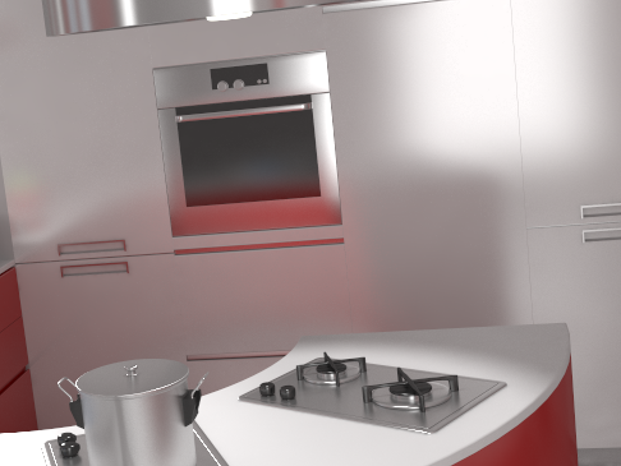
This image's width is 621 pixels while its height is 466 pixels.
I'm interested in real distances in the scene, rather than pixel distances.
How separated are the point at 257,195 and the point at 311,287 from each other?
37cm

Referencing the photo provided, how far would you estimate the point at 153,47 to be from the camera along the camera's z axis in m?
3.85

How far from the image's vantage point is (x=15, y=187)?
13.1ft

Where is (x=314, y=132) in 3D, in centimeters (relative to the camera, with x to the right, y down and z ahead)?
(1, -34, 386)

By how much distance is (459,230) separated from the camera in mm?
3873

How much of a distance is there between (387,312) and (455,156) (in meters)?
0.58

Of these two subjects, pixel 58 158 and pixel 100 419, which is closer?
pixel 100 419

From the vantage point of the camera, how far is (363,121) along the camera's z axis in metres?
3.83

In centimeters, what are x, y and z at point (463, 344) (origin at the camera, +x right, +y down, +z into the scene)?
(33, 25, 258)

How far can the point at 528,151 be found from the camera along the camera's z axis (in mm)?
3799

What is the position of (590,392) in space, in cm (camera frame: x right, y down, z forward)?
(93, 53, 394)

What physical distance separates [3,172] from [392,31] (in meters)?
1.46

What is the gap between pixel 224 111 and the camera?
12.6 feet

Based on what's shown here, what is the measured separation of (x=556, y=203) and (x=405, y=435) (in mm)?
1927

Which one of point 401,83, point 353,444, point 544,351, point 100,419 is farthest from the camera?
point 401,83

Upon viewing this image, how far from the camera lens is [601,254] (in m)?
3.84

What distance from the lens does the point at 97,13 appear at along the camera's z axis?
1717 millimetres

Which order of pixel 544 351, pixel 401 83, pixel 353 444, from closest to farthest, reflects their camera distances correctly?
1. pixel 353 444
2. pixel 544 351
3. pixel 401 83

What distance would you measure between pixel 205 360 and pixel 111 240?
544mm

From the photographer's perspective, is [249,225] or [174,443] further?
[249,225]

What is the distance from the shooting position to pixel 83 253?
4.02 metres

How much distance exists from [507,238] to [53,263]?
1.59 metres

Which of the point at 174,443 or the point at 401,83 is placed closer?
the point at 174,443
